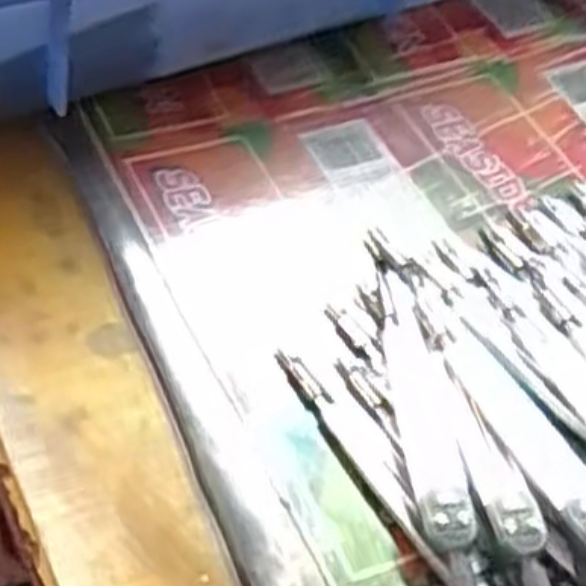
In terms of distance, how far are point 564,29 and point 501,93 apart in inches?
2.25

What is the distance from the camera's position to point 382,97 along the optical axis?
0.42 m

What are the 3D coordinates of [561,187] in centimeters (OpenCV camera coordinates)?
(9.9, -4.0, 40.7)

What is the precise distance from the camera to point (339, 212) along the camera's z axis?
380mm

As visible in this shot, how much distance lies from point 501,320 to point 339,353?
2.02 inches

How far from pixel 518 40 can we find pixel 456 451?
214 mm

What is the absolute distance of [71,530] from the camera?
11.48 inches

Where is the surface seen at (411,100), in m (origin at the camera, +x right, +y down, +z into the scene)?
(0.047, -0.076, 0.423)

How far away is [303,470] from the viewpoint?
31.5 centimetres

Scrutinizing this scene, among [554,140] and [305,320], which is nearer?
[305,320]

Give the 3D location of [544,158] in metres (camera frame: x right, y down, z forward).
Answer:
(0.096, -0.052, 0.416)

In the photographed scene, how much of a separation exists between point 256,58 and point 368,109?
0.161 ft

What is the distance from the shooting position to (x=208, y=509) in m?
0.31

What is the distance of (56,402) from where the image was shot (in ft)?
1.03

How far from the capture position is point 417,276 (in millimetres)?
358

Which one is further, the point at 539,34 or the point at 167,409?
the point at 539,34

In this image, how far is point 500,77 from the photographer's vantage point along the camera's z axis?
43.8 cm

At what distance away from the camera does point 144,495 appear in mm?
301

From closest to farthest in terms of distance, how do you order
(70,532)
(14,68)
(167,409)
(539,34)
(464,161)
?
(70,532) < (167,409) < (14,68) < (464,161) < (539,34)

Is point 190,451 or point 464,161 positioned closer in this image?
point 190,451

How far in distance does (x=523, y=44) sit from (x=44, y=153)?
209 mm

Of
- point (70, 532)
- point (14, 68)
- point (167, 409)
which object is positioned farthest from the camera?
point (14, 68)

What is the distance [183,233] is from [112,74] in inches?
2.90
